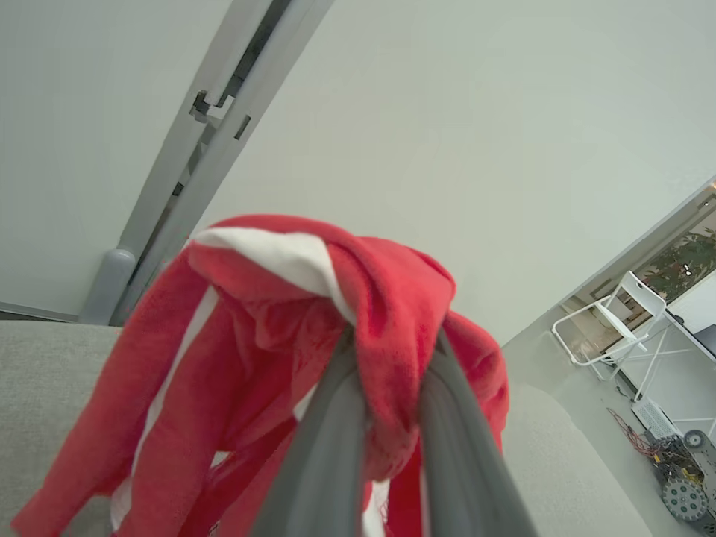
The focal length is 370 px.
**Question:** Is the surface at 441,90 more than 0.3 meters from where the picture was taken?
**Answer:** yes

**Question:** Is the surface at 78,29 more than 0.2 meters from where the picture was taken?
**Answer:** yes

**Question:** Is the surface at 617,459 more than 3 meters from where the picture was taken?
**Answer:** no

**Question:** Is the surface at 698,289 more than 4.5 meters from where the picture was taken?
**Answer:** no

**Question:** Is the surface at 672,186 more than 0.35 meters from where the picture was taken?
**Answer:** yes

**Question:** Is the surface at 656,419 more than 1 meter from where the picture was taken?
**Answer:** yes

**Question:** Find the depth of the surface at 641,387. Use m. Digits only.
**Answer:** 3.09

